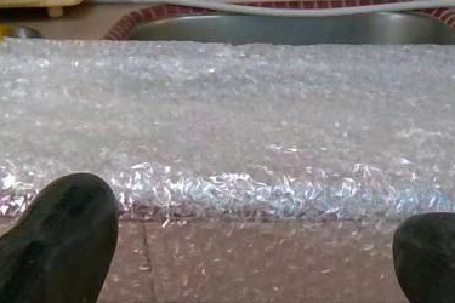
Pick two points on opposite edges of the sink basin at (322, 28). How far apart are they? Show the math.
Physical span ~ 39.9 cm
Endpoints: (131, 28), (451, 28)
Apparent span = 451 - 131 = 320 px
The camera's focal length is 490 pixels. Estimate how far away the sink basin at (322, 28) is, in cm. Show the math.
Depth = focal length * physical span / apparent span = 490 * 39.9 / 320 = 61.1 cm
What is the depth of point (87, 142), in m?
0.27
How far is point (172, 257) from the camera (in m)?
0.27
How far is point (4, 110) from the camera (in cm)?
30.8
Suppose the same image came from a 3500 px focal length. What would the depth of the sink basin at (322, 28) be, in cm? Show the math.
Depth = focal length * physical span / apparent span = 3500 * 39.9 / 320 = 436.4 cm
